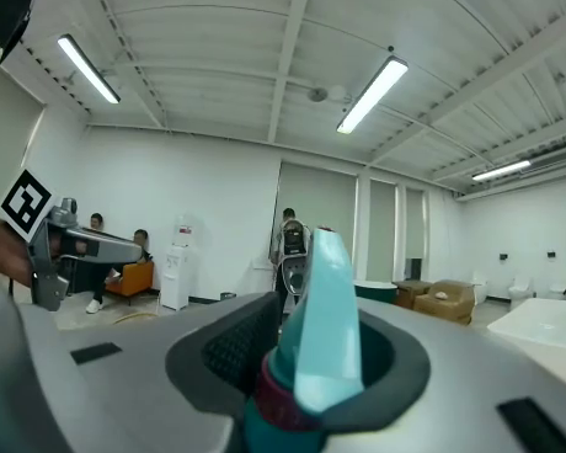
Operator: Looking at this photo, is pixel [322, 204] or pixel [326, 47] farther from where the picture was taken?
Robot: pixel [322, 204]
Operator: How far is pixel [450, 286] from me, looking through this camera?
Robot: approximately 7 feet
Operator: What depth does the camera see pixel [288, 161] at?
Robot: approximately 10 feet
Operator: Compute the norm of the vector from pixel [389, 193] to pixel [446, 244].
Robot: approximately 6 feet
Operator: How far is pixel [326, 47] located from pixel [404, 182]?
Robot: approximately 10 feet
Operator: Less than 6 feet between the lens and pixel [389, 193]?
Robot: no
Operator: Need depth of pixel [404, 182] from the camera.
Robot: approximately 11 feet
